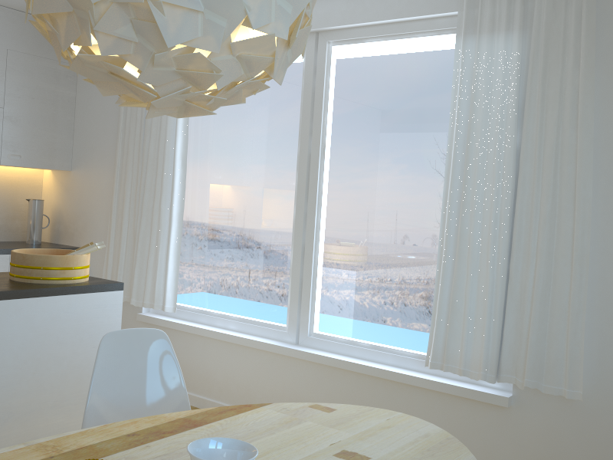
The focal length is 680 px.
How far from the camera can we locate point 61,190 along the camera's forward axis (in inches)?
218

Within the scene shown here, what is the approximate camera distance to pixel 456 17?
3.57 meters

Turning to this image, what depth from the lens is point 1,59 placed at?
491 cm

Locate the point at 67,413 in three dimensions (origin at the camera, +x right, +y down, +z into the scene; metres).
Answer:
(-1.14, 0.88, 3.27)

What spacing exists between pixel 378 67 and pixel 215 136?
4.34 feet

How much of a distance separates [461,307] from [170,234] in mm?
2151

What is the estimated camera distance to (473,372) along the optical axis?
130 inches

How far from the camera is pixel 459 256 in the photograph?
3384 millimetres

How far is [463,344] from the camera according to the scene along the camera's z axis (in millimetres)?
3340

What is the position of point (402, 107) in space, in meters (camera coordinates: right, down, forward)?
(0.54, -0.69, 3.80)

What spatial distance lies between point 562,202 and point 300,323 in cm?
175

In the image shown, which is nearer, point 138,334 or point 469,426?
point 138,334

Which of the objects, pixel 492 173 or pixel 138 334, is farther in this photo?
pixel 492 173

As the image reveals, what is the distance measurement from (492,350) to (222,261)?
2.01 metres

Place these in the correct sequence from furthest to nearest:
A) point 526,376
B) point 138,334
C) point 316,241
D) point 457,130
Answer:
point 316,241, point 457,130, point 526,376, point 138,334

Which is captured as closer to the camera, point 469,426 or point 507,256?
point 507,256

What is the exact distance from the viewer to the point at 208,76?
1.31 metres

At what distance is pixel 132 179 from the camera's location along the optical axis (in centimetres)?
489

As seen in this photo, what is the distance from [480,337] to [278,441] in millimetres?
1616

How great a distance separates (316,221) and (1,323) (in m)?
1.86

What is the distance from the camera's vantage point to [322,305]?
4111 mm

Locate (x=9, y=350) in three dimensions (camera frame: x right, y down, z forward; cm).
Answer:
(-131, 53, 300)

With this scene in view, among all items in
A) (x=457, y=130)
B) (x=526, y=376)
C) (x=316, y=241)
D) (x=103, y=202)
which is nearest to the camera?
(x=526, y=376)
